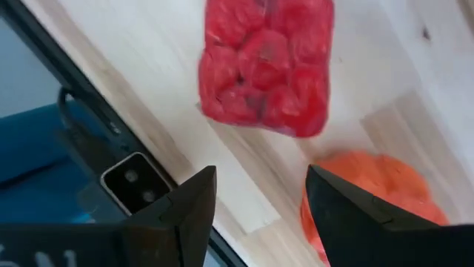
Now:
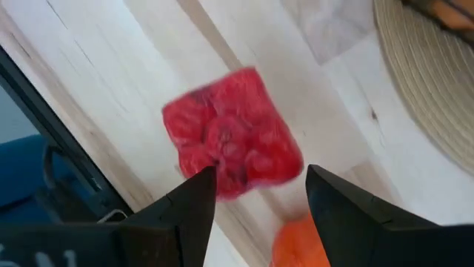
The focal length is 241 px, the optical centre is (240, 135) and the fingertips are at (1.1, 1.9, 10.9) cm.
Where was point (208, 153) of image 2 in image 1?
[238, 66]
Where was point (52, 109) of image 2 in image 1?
[65, 52]
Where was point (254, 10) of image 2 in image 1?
out of view
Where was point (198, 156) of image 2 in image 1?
[226, 64]
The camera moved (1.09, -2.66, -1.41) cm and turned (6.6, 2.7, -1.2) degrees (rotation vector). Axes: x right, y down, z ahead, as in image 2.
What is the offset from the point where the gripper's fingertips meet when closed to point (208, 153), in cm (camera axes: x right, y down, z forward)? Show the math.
In image 1: (238, 66)
Lens distortion: small
Corrected for the turn = (238, 66) rotated by (-6.6, -2.7, 1.2) degrees = (228, 95)
Disparity in y = 95 - 153 = -58 px
Pixels from centre = 95 - 135 = -40 px
Depth = (focal length × move down - pixels from centre × move ahead) / disparity = (241 × (-2.66) - (-40) × (-1.41)) / (-58) = (-641.06 - 56.4) / (-58) = -697.46 / (-58) = 12.0 cm
Right of the camera = (x - centre x) × depth / focal length = (208 - 240) × 12.0 / 241 = -1.6 cm
Down from the camera = (y - centre y) × depth / focal length = (153 - 135) × 12.0 / 241 = 0.9 cm
From the fingertips = (right, down, depth) - fingertips = (-1.6, 0.9, 12.0) - (1.1, 1.9, 10.9) = (-2.7, -1.0, 1.1) cm
Between the fingers? maybe
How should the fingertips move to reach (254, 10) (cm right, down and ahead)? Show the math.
In image 1: out of view, so can't triangulate
Depth by eye ≈ 15.9 cm
Right of the camera = (x - centre x) × depth / focal length = (254 - 240) × 15.9 / 241 = 0.9 cm
Down from the camera = (y - centre y) × depth / focal length = (10 - 135) × 15.9 / 241 = -8.2 cm
From the fingertips = (right, down, depth) - fingertips = (0.9, -8.2, 15.9) - (1.1, 1.9, 10.9) = (-0.2, -10.1, 5.0) cm
Between the fingers? no
